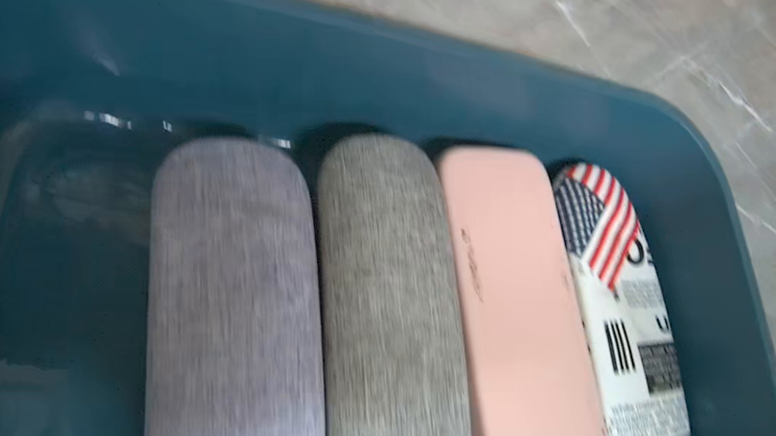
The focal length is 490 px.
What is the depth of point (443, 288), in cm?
20.8
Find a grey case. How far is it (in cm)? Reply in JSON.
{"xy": [393, 342], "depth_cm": 19.2}
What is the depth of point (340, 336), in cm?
18.7
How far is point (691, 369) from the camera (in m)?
0.263
